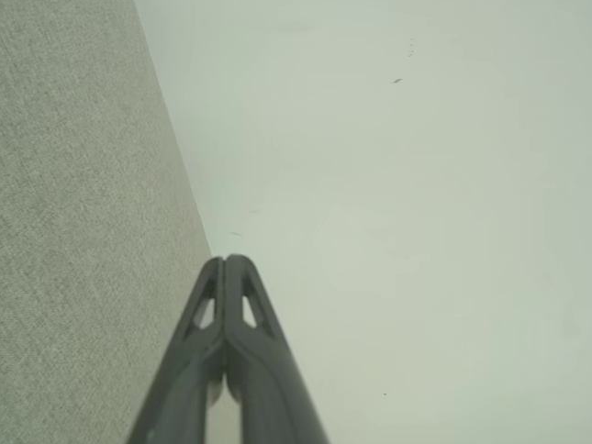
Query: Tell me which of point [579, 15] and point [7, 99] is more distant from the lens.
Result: Point [579, 15].
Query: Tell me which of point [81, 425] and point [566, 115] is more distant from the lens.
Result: Point [566, 115].
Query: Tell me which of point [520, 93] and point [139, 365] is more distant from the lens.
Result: Point [520, 93].
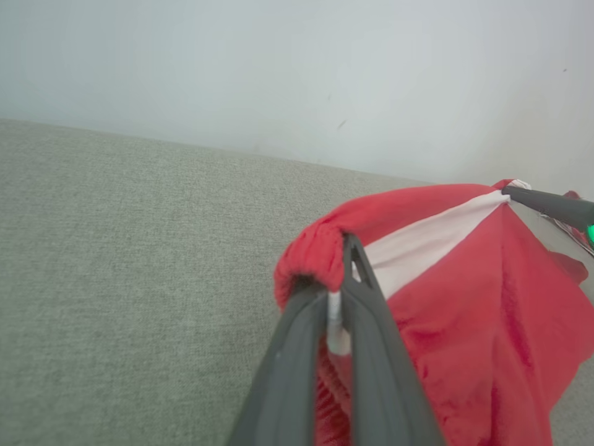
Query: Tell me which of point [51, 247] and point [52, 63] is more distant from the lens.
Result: Point [52, 63].
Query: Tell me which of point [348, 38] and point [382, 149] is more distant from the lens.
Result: Point [382, 149].
